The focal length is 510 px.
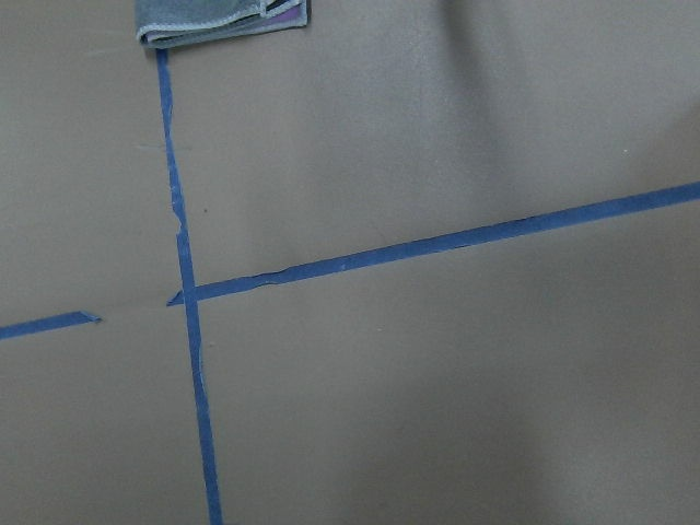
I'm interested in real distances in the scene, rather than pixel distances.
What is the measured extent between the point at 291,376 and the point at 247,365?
0.106 ft

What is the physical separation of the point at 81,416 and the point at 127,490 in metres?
0.06

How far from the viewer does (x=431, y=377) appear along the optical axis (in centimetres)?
31.7

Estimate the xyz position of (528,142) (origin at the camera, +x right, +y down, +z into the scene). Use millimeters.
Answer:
(111, -74, 317)

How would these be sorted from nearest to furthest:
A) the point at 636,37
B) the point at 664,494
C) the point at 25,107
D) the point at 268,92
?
the point at 664,494
the point at 636,37
the point at 268,92
the point at 25,107

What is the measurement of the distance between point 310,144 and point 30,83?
0.25 meters

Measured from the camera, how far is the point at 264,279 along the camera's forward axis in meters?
0.35

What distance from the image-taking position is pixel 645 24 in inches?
12.13

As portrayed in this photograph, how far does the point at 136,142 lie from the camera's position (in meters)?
0.38

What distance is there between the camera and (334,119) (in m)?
0.35

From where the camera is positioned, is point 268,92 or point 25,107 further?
point 25,107

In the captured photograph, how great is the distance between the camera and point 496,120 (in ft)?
1.06

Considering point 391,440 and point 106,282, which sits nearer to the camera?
point 391,440

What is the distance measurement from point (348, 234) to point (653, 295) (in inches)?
7.36

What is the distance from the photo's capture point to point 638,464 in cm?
28.6

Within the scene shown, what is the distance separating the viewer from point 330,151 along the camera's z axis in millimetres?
347

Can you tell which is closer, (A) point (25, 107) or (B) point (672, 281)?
(B) point (672, 281)

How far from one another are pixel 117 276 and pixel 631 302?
1.137ft

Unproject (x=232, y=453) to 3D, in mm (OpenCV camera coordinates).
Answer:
(-80, 130, 342)

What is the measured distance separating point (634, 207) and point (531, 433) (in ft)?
0.49

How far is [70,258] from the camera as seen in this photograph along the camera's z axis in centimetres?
38.6

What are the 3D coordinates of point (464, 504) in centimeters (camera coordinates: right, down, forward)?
(6.8, 14.8, 30.6)

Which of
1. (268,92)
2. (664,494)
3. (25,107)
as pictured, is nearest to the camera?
(664,494)
